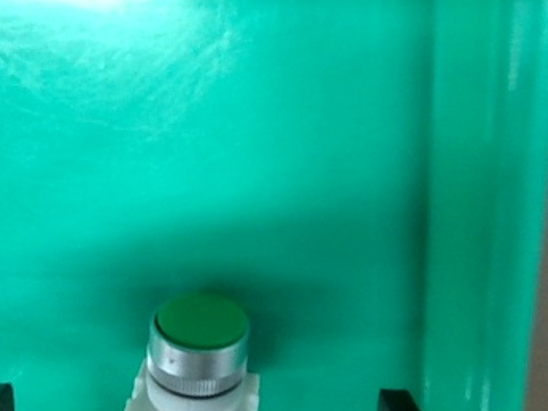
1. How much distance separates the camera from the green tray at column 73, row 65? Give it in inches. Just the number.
6
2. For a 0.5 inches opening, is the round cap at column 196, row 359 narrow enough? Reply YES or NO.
NO
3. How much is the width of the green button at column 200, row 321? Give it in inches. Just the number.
1
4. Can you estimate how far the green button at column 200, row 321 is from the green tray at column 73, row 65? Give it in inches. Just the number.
3
